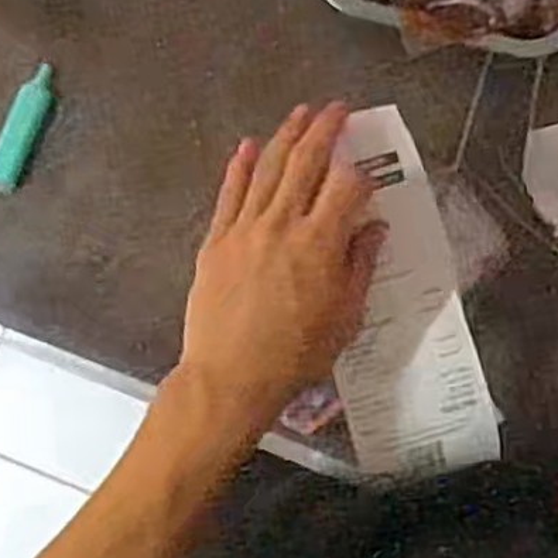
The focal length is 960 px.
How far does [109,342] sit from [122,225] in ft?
0.292

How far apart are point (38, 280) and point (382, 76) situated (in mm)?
297

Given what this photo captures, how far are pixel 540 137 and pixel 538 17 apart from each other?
0.082 metres

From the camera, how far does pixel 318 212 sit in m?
0.496

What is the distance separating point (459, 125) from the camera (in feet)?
2.192

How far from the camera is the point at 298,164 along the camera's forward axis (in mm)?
511

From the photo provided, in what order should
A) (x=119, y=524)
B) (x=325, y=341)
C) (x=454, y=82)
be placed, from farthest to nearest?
(x=454, y=82) > (x=325, y=341) > (x=119, y=524)

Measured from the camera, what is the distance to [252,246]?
491 mm

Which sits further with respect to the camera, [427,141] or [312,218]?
[427,141]

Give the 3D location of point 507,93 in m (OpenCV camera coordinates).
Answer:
(0.158, -0.128, 0.672)

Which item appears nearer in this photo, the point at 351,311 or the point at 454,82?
the point at 351,311

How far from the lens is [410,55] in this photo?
2.193 feet

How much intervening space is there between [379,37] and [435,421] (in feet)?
0.939

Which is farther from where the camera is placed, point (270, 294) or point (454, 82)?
point (454, 82)

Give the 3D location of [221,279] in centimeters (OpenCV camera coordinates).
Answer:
(-3.0, 0.0, 49.1)

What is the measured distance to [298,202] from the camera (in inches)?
19.64

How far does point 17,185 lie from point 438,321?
358 mm

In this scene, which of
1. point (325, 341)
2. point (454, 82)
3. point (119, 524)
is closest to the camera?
point (119, 524)

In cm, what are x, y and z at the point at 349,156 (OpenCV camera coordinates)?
(4.0, -6.9, 54.2)

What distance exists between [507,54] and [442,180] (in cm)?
9.6

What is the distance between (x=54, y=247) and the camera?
0.731 metres

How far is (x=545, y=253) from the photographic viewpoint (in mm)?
677

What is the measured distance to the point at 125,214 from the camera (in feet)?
2.387
